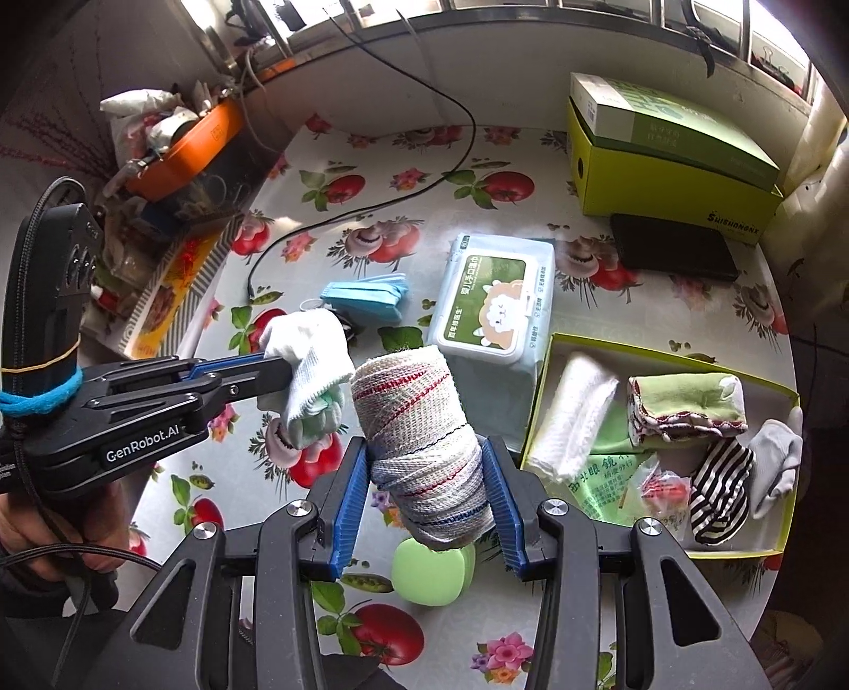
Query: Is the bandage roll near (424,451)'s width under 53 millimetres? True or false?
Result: true
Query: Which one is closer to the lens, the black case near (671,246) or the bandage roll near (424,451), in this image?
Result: the bandage roll
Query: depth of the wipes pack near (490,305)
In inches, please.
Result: 8.9 inches
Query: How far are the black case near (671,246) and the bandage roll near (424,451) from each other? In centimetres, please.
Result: 35.1 centimetres
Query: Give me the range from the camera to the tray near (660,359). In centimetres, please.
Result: 21.1 centimetres
